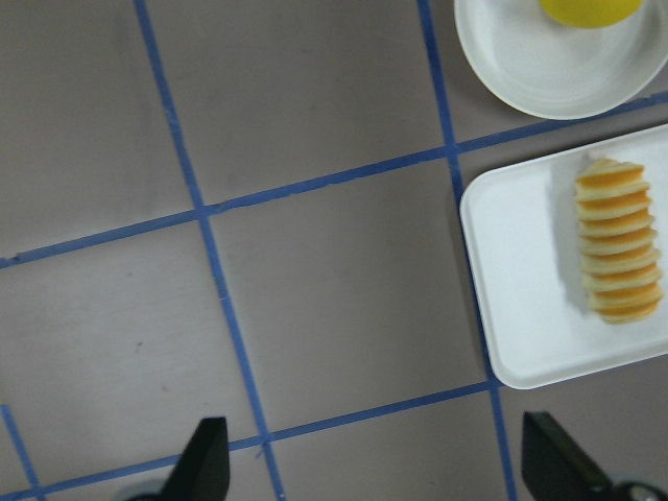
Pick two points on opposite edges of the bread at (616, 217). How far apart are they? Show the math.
Real size ≈ 14.8 cm
Opposite edges: (611, 160), (626, 321)
Apparent size = √((626 − 611)² + (321 − 160)²) = 162 px
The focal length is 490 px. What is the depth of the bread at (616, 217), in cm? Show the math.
Distance = focal length × real size ÷ apparent size = 490 × 14.8 ÷ 162 = 44.8 cm
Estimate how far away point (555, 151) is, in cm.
45.1
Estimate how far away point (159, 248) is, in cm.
45.9
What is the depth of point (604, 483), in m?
0.111
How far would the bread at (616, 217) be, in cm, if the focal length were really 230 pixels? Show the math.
Distance = focal length × real size ÷ apparent size = 230 × 14.8 ÷ 162 = 21.0 cm
